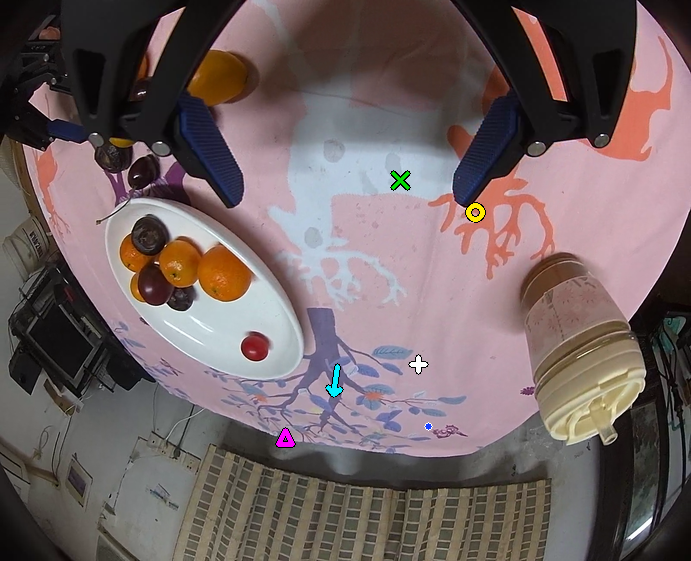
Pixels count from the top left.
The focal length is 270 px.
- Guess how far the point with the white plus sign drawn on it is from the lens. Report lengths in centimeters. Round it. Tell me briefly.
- 27 cm, roughly.
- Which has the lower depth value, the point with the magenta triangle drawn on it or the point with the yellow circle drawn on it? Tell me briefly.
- The point with the yellow circle drawn on it, I think.
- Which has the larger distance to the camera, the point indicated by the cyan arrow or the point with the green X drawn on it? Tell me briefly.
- The point indicated by the cyan arrow is the more distant one.
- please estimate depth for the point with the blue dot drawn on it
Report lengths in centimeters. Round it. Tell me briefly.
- Around 39 cm.
